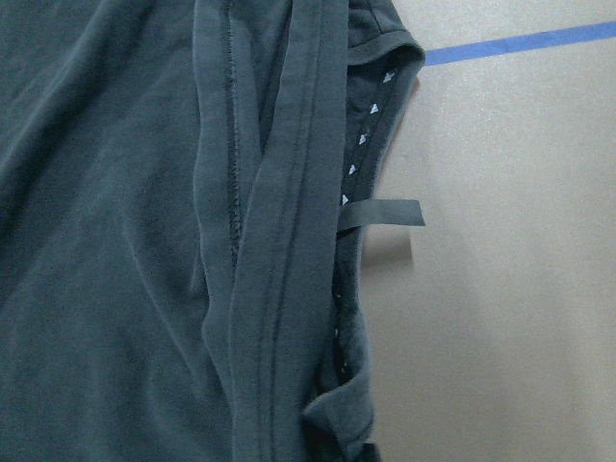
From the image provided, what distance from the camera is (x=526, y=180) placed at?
23.6 cm

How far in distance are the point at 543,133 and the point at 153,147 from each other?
0.221m

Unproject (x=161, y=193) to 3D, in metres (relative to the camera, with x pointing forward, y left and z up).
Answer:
(0.257, 0.086, 0.021)

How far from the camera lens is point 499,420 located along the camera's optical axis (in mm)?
208

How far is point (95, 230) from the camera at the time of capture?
0.855ft

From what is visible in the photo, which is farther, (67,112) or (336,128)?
(67,112)

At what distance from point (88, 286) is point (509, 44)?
0.279m

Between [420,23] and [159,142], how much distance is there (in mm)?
173

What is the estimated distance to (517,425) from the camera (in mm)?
206

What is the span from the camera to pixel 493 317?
0.724 feet

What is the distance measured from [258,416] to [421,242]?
4.75 inches

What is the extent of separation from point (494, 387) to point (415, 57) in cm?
17.7

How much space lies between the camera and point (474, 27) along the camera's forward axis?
0.864ft

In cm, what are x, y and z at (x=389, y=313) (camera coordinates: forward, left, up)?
(22.8, -4.1, -4.3)

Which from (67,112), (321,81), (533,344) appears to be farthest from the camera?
(67,112)

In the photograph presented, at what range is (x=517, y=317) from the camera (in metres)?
0.219

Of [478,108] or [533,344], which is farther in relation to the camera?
[478,108]

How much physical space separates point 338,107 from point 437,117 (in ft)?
0.198

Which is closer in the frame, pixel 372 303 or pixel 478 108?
pixel 372 303

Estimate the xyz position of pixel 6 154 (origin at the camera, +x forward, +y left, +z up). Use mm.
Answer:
(285, 194, 48)

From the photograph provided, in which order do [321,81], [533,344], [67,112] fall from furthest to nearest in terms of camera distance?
[67,112] > [321,81] > [533,344]

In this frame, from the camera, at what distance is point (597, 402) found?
20.5 centimetres

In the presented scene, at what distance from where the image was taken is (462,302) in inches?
8.84
